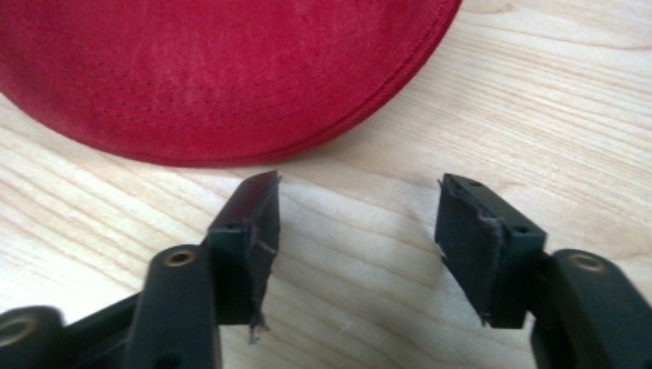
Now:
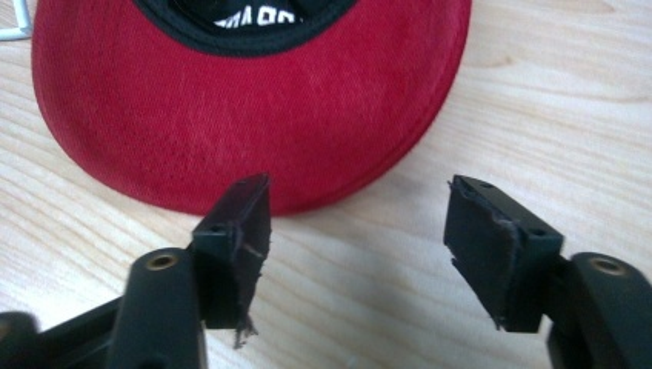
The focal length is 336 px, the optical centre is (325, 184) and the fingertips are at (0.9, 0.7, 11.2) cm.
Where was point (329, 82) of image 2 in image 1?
[318, 8]
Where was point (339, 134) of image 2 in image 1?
[330, 66]
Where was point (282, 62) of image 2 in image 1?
out of view
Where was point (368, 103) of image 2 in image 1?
[363, 29]
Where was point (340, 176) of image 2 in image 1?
[328, 112]
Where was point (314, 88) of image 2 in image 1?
[300, 17]
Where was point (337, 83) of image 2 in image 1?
[327, 9]
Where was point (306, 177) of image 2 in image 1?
[290, 114]
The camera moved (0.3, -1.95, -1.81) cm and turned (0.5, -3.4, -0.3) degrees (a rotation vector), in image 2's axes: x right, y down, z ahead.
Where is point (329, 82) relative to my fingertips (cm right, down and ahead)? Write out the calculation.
In image 1: (318, 8)
Lens distortion: small
With the camera's turn undone = (318, 8) rotated by (-0.5, 3.4, 0.3) degrees = (339, 12)
Parallax in y = 12 − 82 = -70 px
Pixels from centre = 12 − 184 = -172 px
Depth = (focal length × move down − pixels from centre × move ahead) / parallax = (336 × (-1.95) − (-172) × (-1.81)) / (-70) = (-655.2 − 311.32) / (-70) = -966.52 / (-70) = 13.8 cm
Right of the camera = (x − centre x) × depth / focal length = (329 − 325) × 13.8 / 336 = 0.2 cm
Down from the camera = (y − centre y) × depth / focal length = (82 − 184) × 13.8 / 336 = -4.2 cm
Offset = (right, down, depth) − fingertips = (0.2, -4.2, 13.8) − (0.9, 0.7, 11.2) = (-0.7, -4.9, 2.6) cm
Between the fingers? no
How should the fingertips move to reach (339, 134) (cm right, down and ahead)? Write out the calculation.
In image 1: (330, 66)
Lens distortion: small
With the camera's turn undone = (330, 66) rotated by (-0.5, 3.4, 0.3) degrees = (351, 69)
Parallax in y = 69 − 134 = -65 px
Pixels from centre = 69 − 184 = -115 px
Depth = (focal length × move down − pixels from centre × move ahead) / parallax = (336 × (-1.95) − (-115) × (-1.81)) / (-65) = (-655.2 − 208.15) / (-65) = -863.35 / (-65) = 13.3 cm
Right of the camera = (x − centre x) × depth / focal length = (339 − 325) × 13.3 / 336 = 0.6 cm
Down from the camera = (y − centre y) × depth / focal length = (134 − 184) × 13.3 / 336 = -2.0 cm
Offset = (right, down, depth) − fingertips = (0.6, -2.0, 13.3) − (0.9, 0.7, 11.2) = (-0.3, -2.7, 2.1) cm
Between the fingers? no
